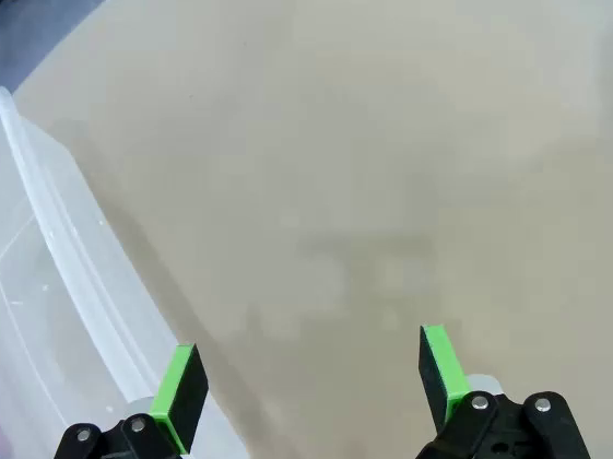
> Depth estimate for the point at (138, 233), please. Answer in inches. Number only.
10.7
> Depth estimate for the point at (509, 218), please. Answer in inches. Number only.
9.3
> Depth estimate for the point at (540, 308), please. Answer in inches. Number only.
8.9
